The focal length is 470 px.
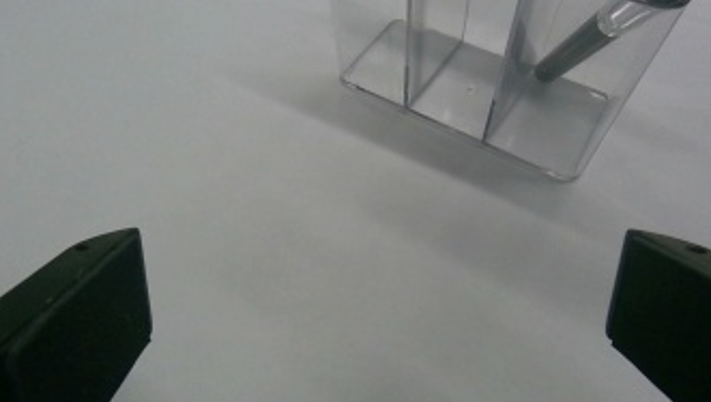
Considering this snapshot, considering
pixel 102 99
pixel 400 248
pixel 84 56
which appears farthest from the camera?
pixel 84 56

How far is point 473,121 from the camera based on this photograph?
0.695ft

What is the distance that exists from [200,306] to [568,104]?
6.42 inches

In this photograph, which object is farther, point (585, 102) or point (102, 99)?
point (102, 99)

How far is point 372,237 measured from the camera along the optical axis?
0.200 meters

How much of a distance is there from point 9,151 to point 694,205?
1.085ft

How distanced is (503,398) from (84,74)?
0.912 feet

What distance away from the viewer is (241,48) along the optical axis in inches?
10.70

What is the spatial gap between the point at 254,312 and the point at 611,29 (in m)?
0.157

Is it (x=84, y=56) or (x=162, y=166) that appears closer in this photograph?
(x=162, y=166)

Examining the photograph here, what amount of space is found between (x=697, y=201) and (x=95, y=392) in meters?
0.226

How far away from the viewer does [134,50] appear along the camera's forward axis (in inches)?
10.96

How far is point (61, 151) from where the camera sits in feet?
0.786

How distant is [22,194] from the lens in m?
0.226

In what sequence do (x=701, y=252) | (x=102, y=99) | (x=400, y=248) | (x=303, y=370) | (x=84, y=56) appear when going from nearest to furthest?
(x=701, y=252)
(x=303, y=370)
(x=400, y=248)
(x=102, y=99)
(x=84, y=56)

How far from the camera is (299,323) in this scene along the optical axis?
18.2 centimetres

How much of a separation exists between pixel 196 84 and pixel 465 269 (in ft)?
0.575

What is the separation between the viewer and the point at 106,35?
288 mm

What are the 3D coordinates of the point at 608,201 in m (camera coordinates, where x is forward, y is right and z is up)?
(0.202, 0.107, 0.000)

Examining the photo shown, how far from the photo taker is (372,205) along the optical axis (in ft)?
0.684

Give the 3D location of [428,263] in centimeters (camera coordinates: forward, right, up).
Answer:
(19.2, 3.0, -2.6)

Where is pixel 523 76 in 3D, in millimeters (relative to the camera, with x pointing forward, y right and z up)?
(177, 62, 46)

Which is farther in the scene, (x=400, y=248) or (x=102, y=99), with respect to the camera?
(x=102, y=99)
